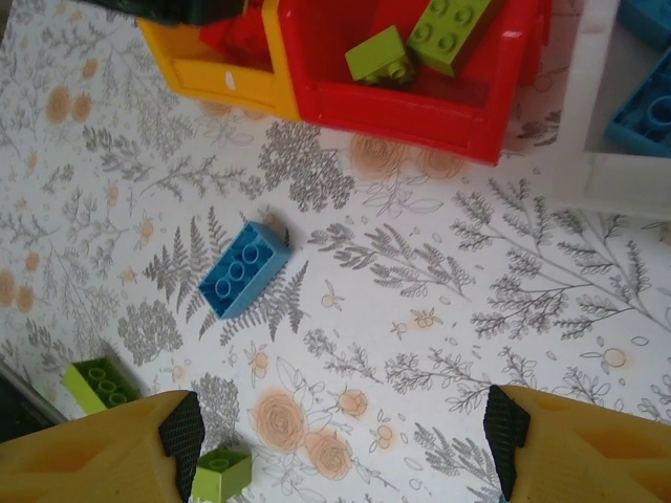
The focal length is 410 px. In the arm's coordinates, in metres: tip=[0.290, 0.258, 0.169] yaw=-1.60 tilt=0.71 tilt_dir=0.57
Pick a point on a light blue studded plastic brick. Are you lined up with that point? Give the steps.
Light blue studded plastic brick: pixel (640, 126)
Where the gripper would land if lowered vertically: (459, 343)
Offset right in the picture: about 0.091 m
Offset up in the picture: about 0.103 m
Picture right, in the arm's axes = (cos(yaw), sin(yaw)) = (cos(-1.60), sin(-1.60)) = (-0.029, -1.000)
Picture up, in the arm's axes = (-sin(yaw), cos(yaw)) = (1.000, -0.029)
Move = offset right * picture right + offset up * picture up = 0.091 * (-0.029, -1.000) + 0.103 * (1.000, -0.029) = (0.100, -0.094) m
New position = tip + move = (0.290, 0.258) + (0.100, -0.094) = (0.390, 0.164) m
Distance to move = sqrt(0.100^2 + (-0.094)^2) = 0.137 m
Lined up (within 0.02 m)? 0.137 >= 0.02, so no
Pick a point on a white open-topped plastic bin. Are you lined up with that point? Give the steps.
White open-topped plastic bin: pixel (598, 177)
Where the gripper would land if lowered vertically: (459, 343)
Offset right in the picture: about 0.069 m
Offset up in the picture: about 0.075 m
Picture right, in the arm's axes = (cos(yaw), sin(yaw)) = (cos(-1.60), sin(-1.60)) = (-0.029, -1.000)
Picture up, in the arm's axes = (-sin(yaw), cos(yaw)) = (1.000, -0.029)
Move = offset right * picture right + offset up * picture up = 0.069 * (-0.029, -1.000) + 0.075 * (1.000, -0.029) = (0.073, -0.071) m
New position = tip + move = (0.290, 0.258) + (0.073, -0.071) = (0.363, 0.187) m
Distance to move = sqrt(0.073^2 + (-0.071)^2) = 0.102 m
Lined up (within 0.02 m)? 0.102 >= 0.02, so no
